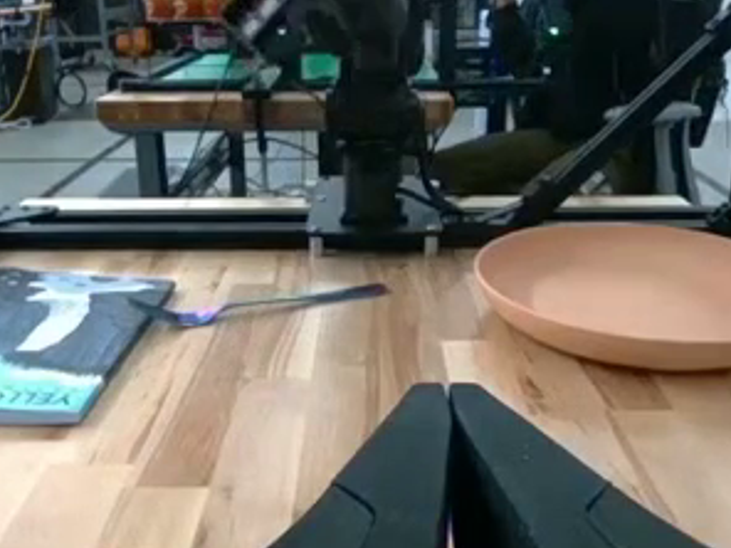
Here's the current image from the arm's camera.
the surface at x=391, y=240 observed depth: 75.5 cm
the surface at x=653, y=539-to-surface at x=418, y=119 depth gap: 65.8 cm
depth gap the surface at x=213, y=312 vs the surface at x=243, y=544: 25.7 cm
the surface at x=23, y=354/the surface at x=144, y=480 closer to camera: the surface at x=144, y=480
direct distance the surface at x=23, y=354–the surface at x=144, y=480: 17.7 cm
